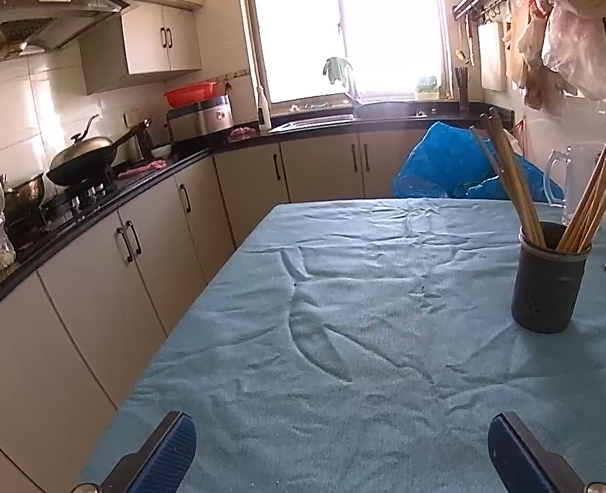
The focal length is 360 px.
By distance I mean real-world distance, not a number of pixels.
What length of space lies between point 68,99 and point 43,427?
146.5cm

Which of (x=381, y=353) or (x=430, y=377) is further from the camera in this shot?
(x=381, y=353)

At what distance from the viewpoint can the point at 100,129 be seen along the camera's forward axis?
1661mm

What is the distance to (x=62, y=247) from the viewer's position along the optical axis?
0.873m

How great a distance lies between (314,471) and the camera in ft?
0.752

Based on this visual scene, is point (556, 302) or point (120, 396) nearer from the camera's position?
point (556, 302)

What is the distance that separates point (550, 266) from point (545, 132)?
104.5 centimetres

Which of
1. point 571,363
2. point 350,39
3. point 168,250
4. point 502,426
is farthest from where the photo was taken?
point 350,39

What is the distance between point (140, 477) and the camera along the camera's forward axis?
7.0 centimetres

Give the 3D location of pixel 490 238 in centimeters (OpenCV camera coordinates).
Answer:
(30.1, -2.2, 53.4)

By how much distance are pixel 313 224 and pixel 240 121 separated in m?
1.755

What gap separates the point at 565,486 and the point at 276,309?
1.312 feet

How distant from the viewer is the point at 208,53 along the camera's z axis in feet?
6.735

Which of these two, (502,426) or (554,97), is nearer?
(502,426)

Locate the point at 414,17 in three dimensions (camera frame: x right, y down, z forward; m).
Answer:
(0.600, -1.407, 1.791)

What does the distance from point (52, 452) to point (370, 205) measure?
1.030m

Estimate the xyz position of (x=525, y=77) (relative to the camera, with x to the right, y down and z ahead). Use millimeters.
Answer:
(699, -598, 944)

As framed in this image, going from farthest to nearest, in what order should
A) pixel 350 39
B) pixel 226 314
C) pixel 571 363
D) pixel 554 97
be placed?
pixel 350 39 → pixel 554 97 → pixel 226 314 → pixel 571 363

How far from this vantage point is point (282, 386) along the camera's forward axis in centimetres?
31.9

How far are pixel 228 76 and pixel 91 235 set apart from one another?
1.522 metres

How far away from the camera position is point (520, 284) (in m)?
0.333

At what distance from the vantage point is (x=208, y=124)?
5.512 ft

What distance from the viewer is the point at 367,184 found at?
1678mm
